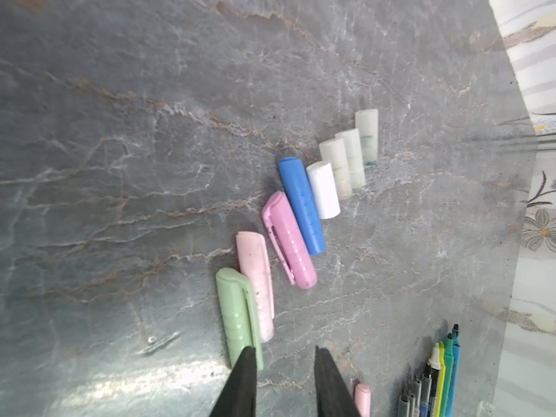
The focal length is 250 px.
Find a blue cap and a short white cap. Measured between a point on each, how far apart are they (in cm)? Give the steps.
Blue cap: pixel (293, 173), depth ~ 13.9 cm
Short white cap: pixel (320, 176), depth ~ 15.0 cm
Offset in the image plane ~ 1.7 cm
Depth offset = 15.0 - 13.9 = 1.1 cm
Distance = sqrt(offset in the image plane**2 + depth offset**2) = sqrt(1.7**2 + 1.1**2) = 2.0 cm
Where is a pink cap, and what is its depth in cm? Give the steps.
Pixel: (250, 240)
Edge pixels: (248, 231), (267, 341)
Apparent size = sqrt((267 - 248)**2 + (341 - 231)**2) = 112 px
Real size ~ 5.7 cm
Depth = focal length * real size / apparent size = 250 * 5.7 / 112 = 12.7 cm
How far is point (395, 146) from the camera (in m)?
0.218
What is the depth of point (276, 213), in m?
0.136
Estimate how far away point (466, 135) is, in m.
0.318
